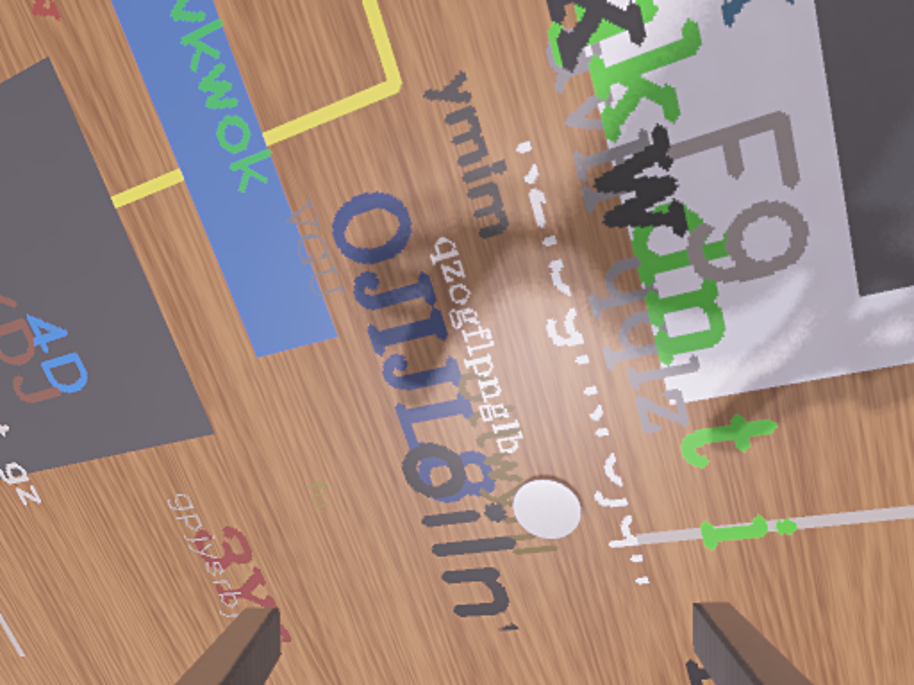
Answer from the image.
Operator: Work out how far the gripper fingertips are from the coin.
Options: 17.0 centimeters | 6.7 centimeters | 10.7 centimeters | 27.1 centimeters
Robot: 6.7 centimeters
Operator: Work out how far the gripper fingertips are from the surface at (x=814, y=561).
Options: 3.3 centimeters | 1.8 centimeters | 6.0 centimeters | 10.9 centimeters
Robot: 10.9 centimeters
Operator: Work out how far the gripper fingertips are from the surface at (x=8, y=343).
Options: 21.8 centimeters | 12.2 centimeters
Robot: 21.8 centimeters
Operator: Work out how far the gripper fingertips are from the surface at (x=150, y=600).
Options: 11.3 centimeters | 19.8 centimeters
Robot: 19.8 centimeters
